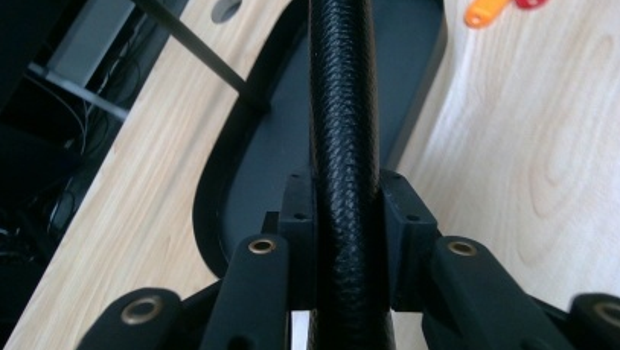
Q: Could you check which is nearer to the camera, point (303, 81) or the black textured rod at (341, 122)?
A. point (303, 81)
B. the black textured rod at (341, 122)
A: B
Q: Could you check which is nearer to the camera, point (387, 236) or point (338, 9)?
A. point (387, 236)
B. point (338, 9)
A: A
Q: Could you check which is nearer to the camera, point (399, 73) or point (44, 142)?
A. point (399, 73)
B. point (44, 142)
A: A
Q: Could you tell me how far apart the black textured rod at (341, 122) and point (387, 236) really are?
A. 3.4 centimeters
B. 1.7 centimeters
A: A
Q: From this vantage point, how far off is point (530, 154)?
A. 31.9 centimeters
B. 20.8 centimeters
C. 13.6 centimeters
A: B
